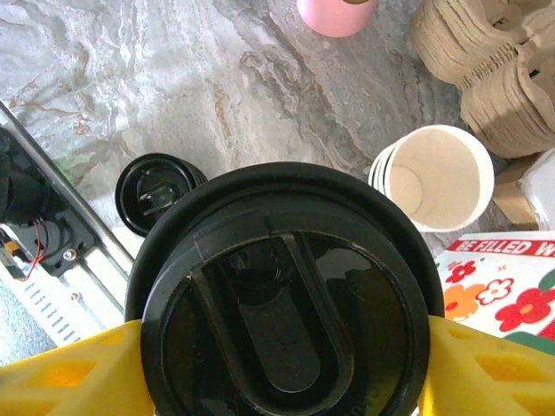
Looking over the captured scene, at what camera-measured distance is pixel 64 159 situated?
0.436 meters

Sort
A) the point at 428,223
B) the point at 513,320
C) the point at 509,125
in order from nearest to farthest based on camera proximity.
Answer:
the point at 513,320
the point at 428,223
the point at 509,125

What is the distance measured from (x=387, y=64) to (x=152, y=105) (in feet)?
1.017

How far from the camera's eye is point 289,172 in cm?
9.1

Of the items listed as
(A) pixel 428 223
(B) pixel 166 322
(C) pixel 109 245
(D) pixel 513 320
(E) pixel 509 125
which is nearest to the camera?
(B) pixel 166 322

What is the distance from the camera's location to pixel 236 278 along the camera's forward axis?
0.266ft

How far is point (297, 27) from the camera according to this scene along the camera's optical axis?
455 millimetres

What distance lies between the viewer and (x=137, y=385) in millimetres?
79

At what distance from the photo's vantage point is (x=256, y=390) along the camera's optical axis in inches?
3.28

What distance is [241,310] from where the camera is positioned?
0.082 m

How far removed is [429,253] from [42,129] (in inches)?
19.67

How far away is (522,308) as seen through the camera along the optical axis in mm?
241

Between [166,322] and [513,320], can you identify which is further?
[513,320]

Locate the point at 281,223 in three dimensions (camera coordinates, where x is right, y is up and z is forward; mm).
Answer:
(1, -3, 77)

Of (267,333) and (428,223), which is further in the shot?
(428,223)

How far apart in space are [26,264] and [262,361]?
0.457 m

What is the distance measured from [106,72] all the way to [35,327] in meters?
0.331

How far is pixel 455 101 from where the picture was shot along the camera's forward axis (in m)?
0.447

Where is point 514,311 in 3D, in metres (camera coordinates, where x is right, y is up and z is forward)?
(0.169, -0.074, 0.243)

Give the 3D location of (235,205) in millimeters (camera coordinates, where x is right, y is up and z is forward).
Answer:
(-10, 1, 86)

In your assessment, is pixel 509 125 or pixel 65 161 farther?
pixel 65 161

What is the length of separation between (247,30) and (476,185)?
0.341m

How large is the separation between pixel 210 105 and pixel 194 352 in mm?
403
